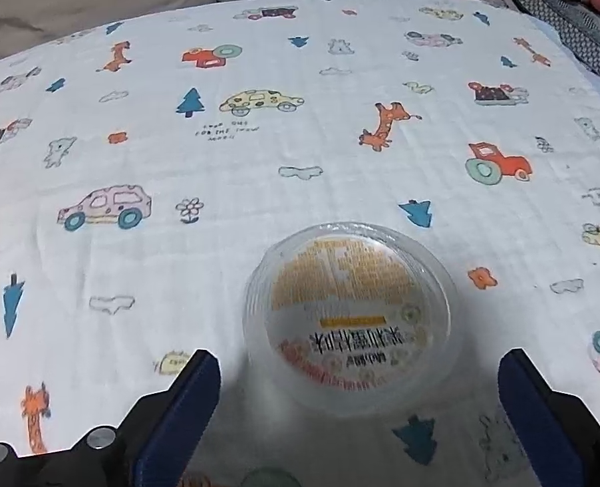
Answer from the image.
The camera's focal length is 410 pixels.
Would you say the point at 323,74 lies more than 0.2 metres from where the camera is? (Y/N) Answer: Y
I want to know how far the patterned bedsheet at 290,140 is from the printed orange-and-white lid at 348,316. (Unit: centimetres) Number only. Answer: 12.7
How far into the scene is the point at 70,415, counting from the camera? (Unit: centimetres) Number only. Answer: 13.4
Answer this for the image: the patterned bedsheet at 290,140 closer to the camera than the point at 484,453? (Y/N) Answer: N
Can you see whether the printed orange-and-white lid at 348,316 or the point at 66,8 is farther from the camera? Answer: point at 66,8
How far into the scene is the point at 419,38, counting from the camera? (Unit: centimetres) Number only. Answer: 31.1
